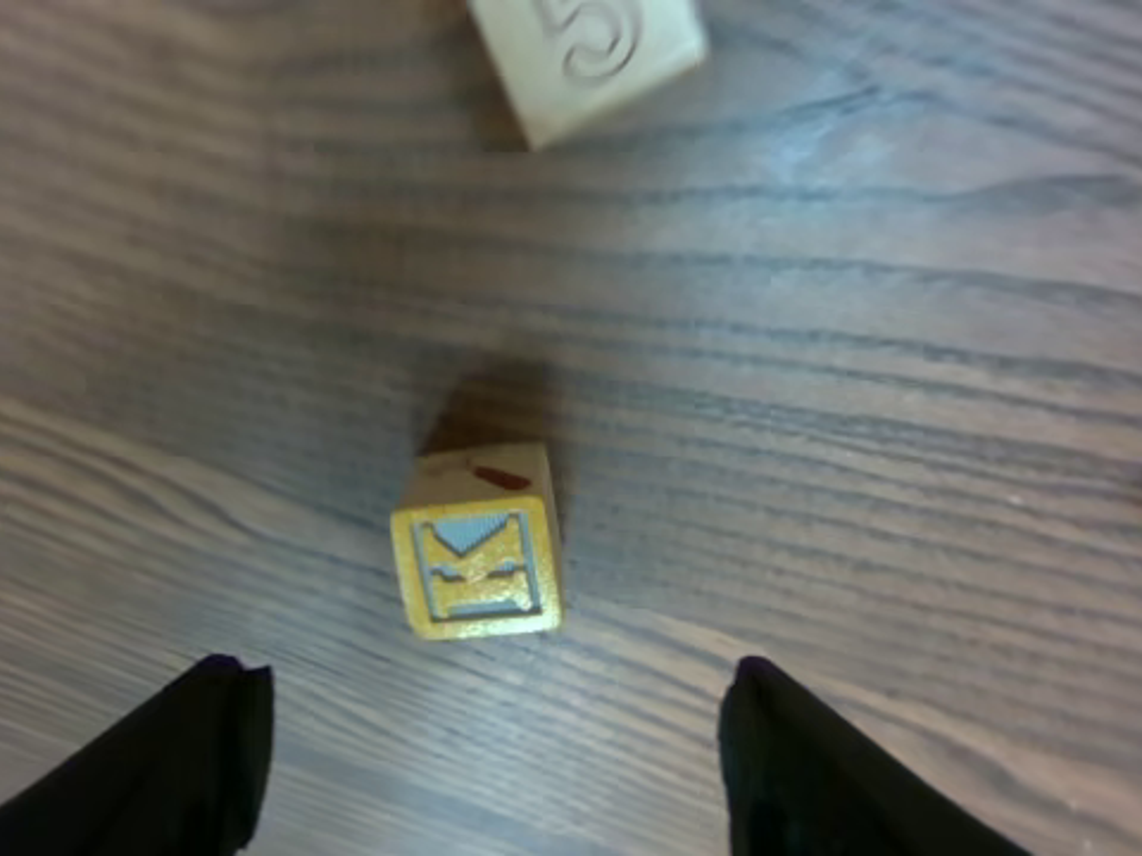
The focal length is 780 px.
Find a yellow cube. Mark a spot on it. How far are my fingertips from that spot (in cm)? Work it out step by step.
Where the fingertips would meet: at (461, 703), depth ≈ 9.5 cm
Yellow cube: at (474, 519), depth ≈ 14.6 cm
Ahead = object depth - fingertip depth = 14.6 - 9.5 = 5.1 cm
Right of the fingertips ≈ 0.2 cm
Down from the fingertips ≈ -1.7 cm
Straight-line distance = √(ahead² + right² + down²) = √(5.1² + 0.2² + (-1.7)²) = 5.4 cm
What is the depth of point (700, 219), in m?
0.154
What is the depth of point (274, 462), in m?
0.181
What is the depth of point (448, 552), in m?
0.149
